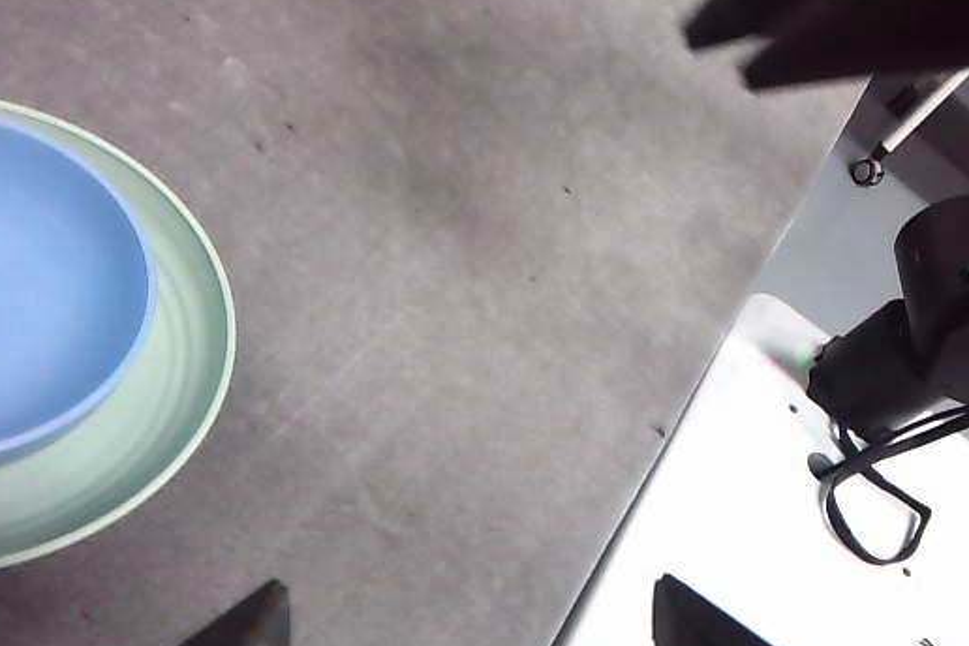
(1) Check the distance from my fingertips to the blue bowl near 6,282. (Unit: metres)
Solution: Estimated at 0.262 metres.
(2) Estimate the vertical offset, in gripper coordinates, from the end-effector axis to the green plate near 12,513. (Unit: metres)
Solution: It's 0.059 metres down.
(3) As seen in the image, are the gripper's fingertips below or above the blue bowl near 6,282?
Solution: The gripper's fingertips appear below the blue bowl near 6,282 in the image.
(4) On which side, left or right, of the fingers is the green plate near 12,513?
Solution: Looks like left.
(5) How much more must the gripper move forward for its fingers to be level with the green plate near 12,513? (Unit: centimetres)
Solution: Still 13.7 centimetres.
